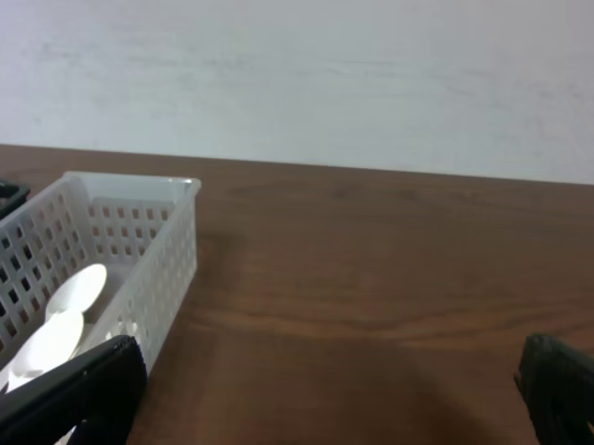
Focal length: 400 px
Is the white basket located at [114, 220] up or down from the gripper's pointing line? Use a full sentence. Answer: In the gripper's own frame, the vertical direction toward the white basket located at [114, 220] is down.
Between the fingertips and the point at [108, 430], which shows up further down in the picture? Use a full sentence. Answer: The point at [108, 430] is further down in the picture.
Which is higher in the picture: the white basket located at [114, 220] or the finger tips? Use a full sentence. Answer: In the picture, the white basket located at [114, 220] appears higher than the finger tips.
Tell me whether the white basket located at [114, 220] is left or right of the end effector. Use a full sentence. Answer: In the photo, the white basket is found to the left of the gripper.
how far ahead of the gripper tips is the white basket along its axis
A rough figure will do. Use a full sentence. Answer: Projected onto the approach axis, the distance from the fingertips to the white basket comes to 10 in.
